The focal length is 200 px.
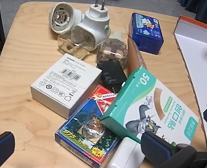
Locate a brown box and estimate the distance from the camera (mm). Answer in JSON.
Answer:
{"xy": [135, 56], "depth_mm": 274}

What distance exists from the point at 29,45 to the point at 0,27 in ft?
1.67

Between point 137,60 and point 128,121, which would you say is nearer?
point 128,121

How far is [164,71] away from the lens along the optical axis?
1.055 ft

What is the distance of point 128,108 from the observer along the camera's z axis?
18.2 centimetres

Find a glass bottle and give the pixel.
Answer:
(111, 49)

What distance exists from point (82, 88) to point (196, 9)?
1729mm

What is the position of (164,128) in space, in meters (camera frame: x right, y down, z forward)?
(0.063, 0.044, 0.190)

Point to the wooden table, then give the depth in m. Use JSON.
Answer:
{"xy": [15, 119], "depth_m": 0.210}

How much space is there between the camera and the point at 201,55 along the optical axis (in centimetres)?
38.2

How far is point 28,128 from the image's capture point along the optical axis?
0.674 feet

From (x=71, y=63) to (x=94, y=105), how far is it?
6.8 centimetres

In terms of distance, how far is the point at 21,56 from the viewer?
280mm

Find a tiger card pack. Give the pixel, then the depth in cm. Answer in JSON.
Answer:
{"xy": [87, 134], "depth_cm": 19.8}

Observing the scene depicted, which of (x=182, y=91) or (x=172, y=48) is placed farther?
(x=172, y=48)

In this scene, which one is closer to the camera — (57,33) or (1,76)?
(1,76)

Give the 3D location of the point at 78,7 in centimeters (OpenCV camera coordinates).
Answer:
(-5.2, -17.3, 41.7)

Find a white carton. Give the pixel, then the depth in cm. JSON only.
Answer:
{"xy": [66, 84], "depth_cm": 22.8}

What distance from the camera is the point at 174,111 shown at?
20.1 centimetres

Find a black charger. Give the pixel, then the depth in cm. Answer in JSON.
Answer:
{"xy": [111, 74], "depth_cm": 26.1}

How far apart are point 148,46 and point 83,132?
0.685 feet

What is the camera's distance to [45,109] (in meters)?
0.23

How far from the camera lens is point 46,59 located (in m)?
0.28
